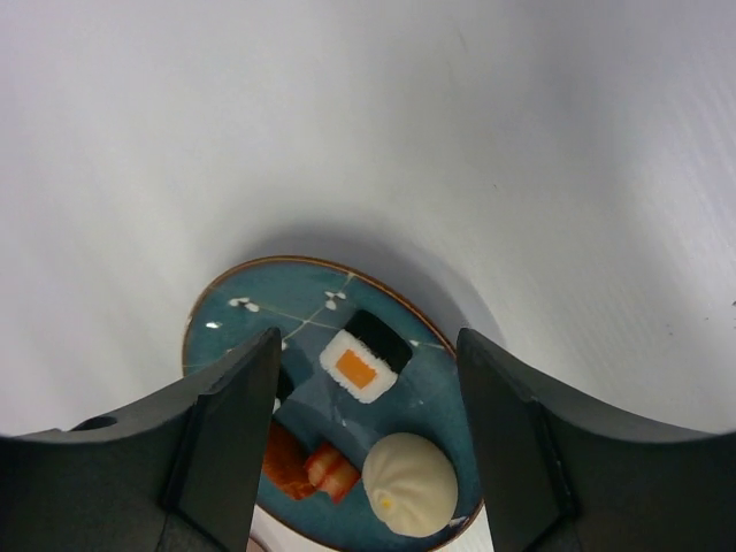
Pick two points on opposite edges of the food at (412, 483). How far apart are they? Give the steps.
True size ≈ 5.1 cm
Edges: (368, 499), (453, 470)
Size in pixels = sqrt((453 - 368)^2 + (499 - 470)^2) = 90 px
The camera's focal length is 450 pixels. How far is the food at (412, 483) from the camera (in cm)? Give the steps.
Distance = focal length * true size / size in pixels = 450 * 5.1 / 90 = 25.5 cm
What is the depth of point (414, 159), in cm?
22.9
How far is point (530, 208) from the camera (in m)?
0.215
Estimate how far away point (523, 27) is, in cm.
19.1
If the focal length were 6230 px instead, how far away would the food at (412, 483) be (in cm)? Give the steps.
Distance = focal length * true size / size in pixels = 6230 * 5.1 / 90 = 353.0 cm
